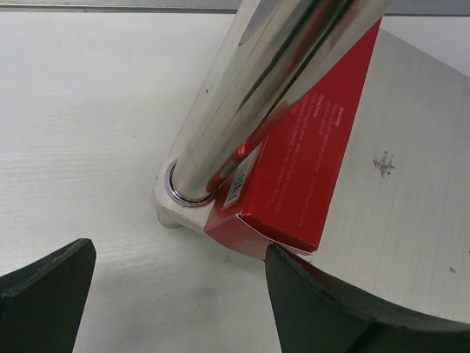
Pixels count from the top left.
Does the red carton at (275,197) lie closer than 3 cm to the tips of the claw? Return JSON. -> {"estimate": false}
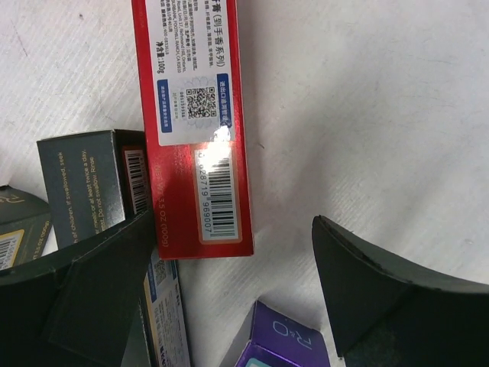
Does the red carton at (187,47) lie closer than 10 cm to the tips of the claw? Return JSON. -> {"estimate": true}
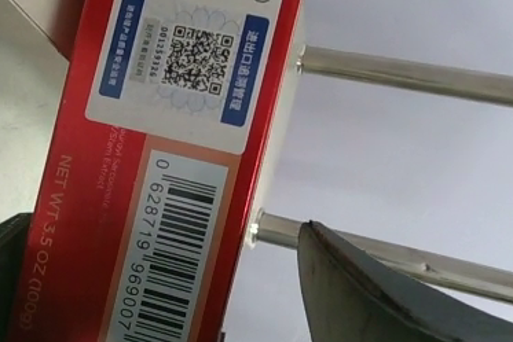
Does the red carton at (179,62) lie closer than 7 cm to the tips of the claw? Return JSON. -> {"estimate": true}
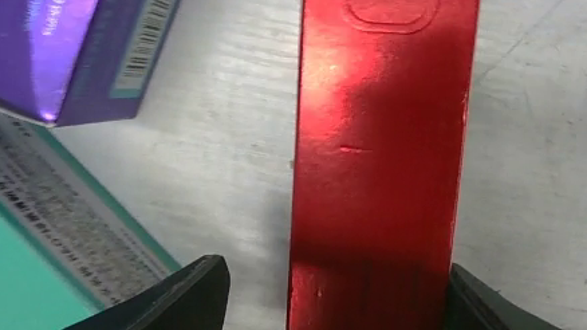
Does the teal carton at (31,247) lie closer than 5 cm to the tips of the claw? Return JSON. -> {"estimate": false}
